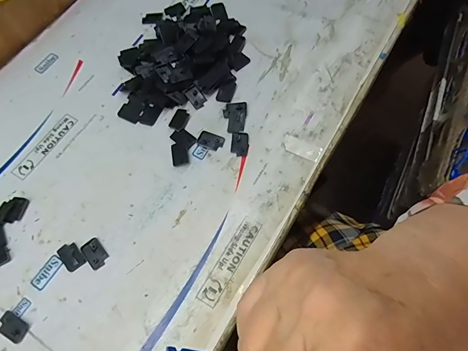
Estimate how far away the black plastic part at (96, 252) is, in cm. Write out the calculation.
Opposite edges: (87, 242), (103, 265)
Real size ≈ 2.8 cm
Apparent size = √((103 − 87)² + (265 − 242)²) = 28 px
Focal length ≈ 330 px
Depth = focal length × real size / apparent size = 330 × 2.8 / 28 = 33.0 cm
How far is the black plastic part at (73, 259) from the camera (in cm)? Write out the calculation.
Opposite edges: (62, 245), (78, 268)
Real size ≈ 2.7 cm
Apparent size = √((78 − 62)² + (268 − 245)²) = 28 px
Depth = focal length × real size / apparent size = 330 × 2.7 / 28 = 31.8 cm
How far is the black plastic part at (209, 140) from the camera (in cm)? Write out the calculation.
Opposite edges: (198, 136), (222, 146)
Real size ≈ 2.9 cm
Apparent size = √((222 − 198)² + (146 − 136)²) = 26 px
Depth = focal length × real size / apparent size = 330 × 2.9 / 26 = 36.8 cm
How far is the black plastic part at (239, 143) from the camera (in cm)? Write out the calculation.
Opposite edges: (239, 132), (239, 156)
Real size ≈ 2.7 cm
Apparent size = 156 − 132 = 24 px
Depth = focal length × real size / apparent size = 330 × 2.7 / 24 = 37.1 cm
